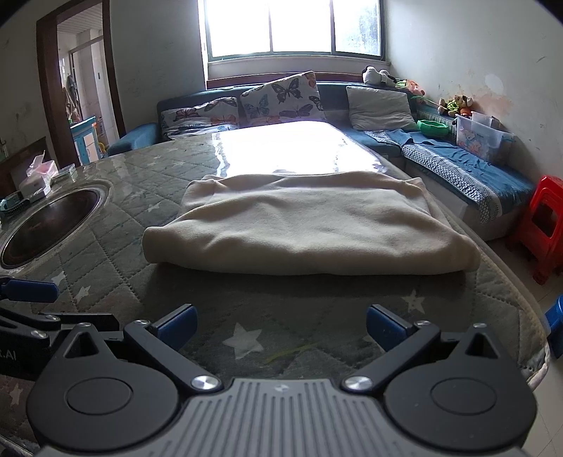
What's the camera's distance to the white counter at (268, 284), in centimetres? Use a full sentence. I can't find the white counter in this picture.
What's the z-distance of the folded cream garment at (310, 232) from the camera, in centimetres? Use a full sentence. From where the picture was taken, the folded cream garment at (310, 232) is about 21.5cm away.
